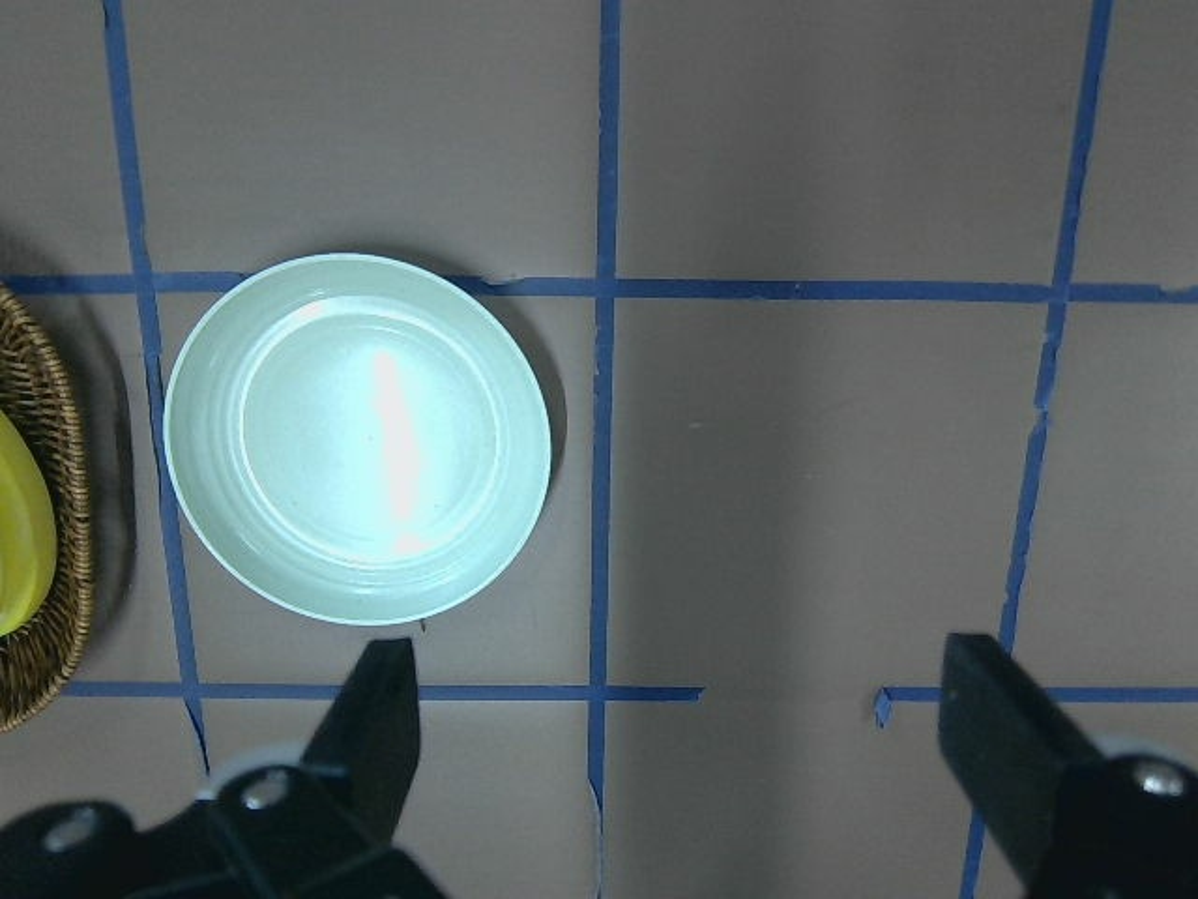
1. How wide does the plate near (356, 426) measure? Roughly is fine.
It's about 20 cm across.
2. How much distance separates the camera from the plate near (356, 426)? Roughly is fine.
47 cm from the camera.
